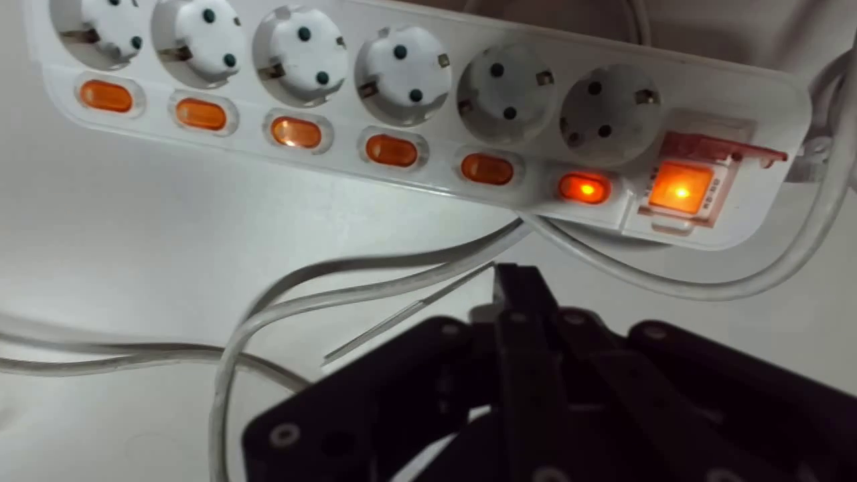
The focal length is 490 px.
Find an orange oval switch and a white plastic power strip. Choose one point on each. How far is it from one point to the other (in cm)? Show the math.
Orange oval switch: at (105, 96), depth ≈ 21.3 cm
White plastic power strip: at (578, 82), depth ≈ 20.9 cm
Gap in the image plane ≈ 20.4 cm
Depth gap = 21.3 - 20.9 = 0.4 cm
Straight-line distance = √(gap in the image plane² + depth gap²) = √(20.4² + 0.4²) = 20.4 cm
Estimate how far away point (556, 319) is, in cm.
12.9
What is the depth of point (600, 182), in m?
0.21
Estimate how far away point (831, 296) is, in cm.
28.1
